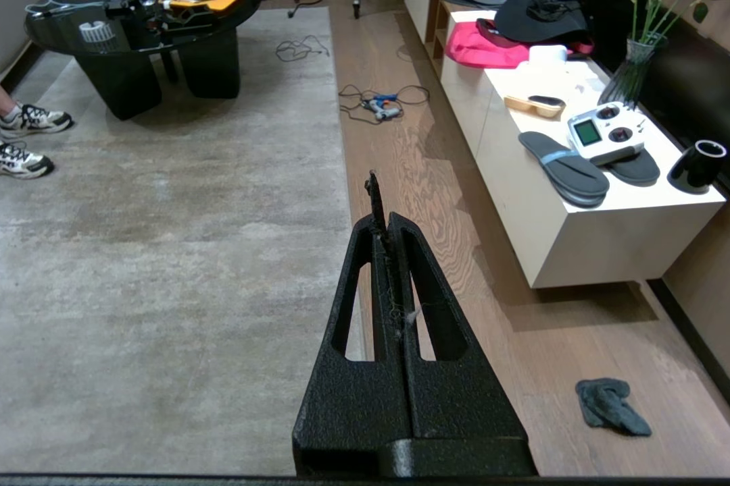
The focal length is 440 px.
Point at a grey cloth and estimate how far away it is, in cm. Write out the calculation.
Pixel: (607, 412)
Opposite edges: (610, 427), (619, 380)
Size in pixels = √((619 - 610)² + (427 - 380)²) = 48 px
True size ≈ 12.0 cm
Distance from the camera = focal length × true size / size in pixels = 440 × 12.0 / 48 = 110.0 cm
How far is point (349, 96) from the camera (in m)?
2.04
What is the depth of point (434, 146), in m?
1.79
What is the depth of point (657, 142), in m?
1.12
